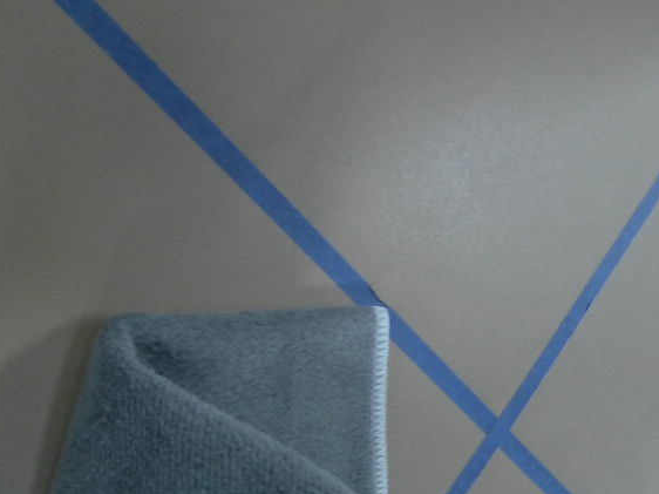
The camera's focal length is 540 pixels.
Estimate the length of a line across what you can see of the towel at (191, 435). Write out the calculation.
True size ≈ 12.0 cm
Endpoints: (68, 435), (384, 435)
Size in pixels = 384 - 68 = 316 px
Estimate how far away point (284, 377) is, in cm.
21.1
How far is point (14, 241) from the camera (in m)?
0.178
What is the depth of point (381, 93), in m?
0.230
